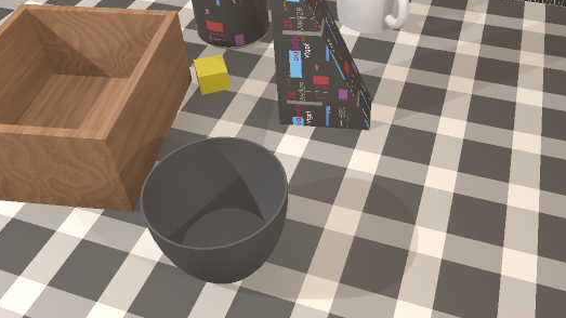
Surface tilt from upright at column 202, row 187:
17°
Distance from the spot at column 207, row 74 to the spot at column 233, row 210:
145 mm
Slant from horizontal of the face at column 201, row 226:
0°
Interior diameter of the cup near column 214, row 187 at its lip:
85 mm
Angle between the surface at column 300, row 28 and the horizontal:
90°
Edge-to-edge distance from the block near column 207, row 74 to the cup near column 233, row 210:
127 mm
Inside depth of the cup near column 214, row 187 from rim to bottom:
57 mm
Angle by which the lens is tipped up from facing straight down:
44°
